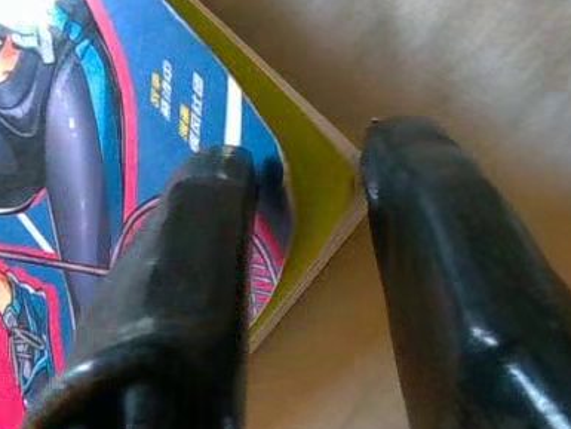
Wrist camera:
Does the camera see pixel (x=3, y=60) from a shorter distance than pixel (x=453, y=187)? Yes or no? no
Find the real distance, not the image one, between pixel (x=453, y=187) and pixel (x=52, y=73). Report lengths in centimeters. 9.4cm
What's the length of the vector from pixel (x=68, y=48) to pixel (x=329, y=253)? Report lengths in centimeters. 6.9cm
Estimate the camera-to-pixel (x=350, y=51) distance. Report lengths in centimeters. 11.7cm
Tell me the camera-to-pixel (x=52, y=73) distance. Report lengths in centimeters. 12.7cm
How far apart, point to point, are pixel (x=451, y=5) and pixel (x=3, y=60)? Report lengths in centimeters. 9.7cm
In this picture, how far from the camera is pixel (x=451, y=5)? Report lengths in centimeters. 10.8cm
